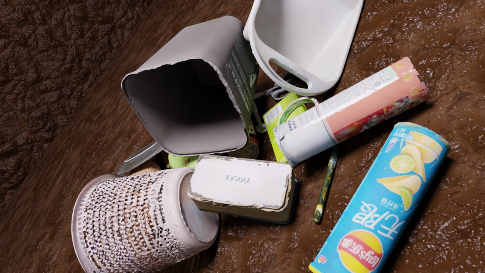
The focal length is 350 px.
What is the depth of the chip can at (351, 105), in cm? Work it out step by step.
Edges: (279, 150), (418, 76)
Real size parallel to the image plane ≈ 23.4 cm
Size in the image = sqrt((418 - 279)^2 + (150 - 76)^2) = 157 px
Depth = focal length * real size / size in the image = 350 * 23.4 / 157 = 52.2 cm
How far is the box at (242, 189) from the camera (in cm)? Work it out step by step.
Edges: (190, 177), (295, 195)
Real size parallel to the image plane ≈ 17.4 cm
Size in the image = sqrt((295 - 190)^2 + (195 - 177)^2) = 107 px
Depth = focal length * real size / size in the image = 350 * 17.4 / 107 = 56.9 cm
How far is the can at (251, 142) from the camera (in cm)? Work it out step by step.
Edges: (252, 121), (228, 155)
Real size parallel to the image plane ≈ 8.4 cm
Size in the image = sqrt((252 - 228)^2 + (155 - 121)^2) = 42 px
Depth = focal length * real size / size in the image = 350 * 8.4 / 42 = 70.0 cm
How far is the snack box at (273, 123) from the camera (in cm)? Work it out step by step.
Edges: (300, 96), (276, 161)
Real size parallel to the image plane ≈ 12.9 cm
Size in the image = sqrt((300 - 276)^2 + (161 - 96)^2) = 69 px
Depth = focal length * real size / size in the image = 350 * 12.9 / 69 = 65.4 cm
